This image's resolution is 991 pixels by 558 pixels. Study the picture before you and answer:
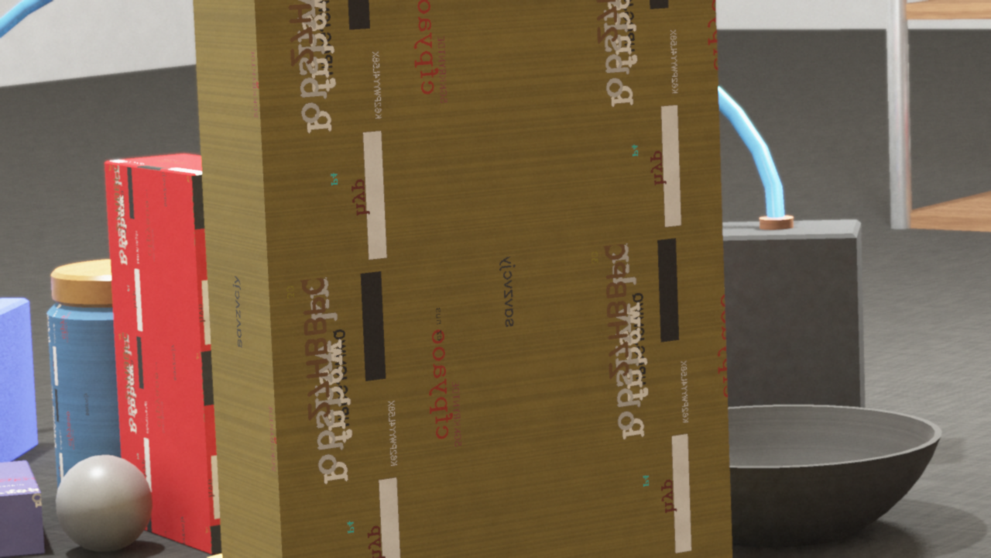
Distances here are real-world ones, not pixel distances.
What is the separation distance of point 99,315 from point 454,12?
0.382 metres

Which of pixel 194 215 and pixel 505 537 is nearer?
pixel 505 537

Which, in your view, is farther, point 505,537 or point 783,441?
point 783,441

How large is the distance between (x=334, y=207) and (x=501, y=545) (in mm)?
144

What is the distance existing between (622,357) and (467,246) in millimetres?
80

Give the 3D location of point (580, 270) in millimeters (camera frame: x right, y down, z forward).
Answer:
(31, -3, 1118)

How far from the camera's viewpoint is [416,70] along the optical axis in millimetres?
1077

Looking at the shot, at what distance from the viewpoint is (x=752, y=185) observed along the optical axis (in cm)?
273.6

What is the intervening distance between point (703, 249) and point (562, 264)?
62 mm

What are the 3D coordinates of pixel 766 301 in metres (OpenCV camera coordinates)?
(0.130, 0.011, 1.463)

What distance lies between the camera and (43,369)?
1864 millimetres

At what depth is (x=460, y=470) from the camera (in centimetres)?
110.2

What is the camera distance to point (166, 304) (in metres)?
1.346

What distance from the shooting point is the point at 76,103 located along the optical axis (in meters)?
4.077

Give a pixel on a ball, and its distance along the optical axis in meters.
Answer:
(104, 503), 1.329 meters

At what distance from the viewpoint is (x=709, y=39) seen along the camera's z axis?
1.137 m

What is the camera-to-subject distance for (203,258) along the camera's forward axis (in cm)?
131.9

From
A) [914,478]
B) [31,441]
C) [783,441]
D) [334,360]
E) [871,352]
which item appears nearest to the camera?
[334,360]
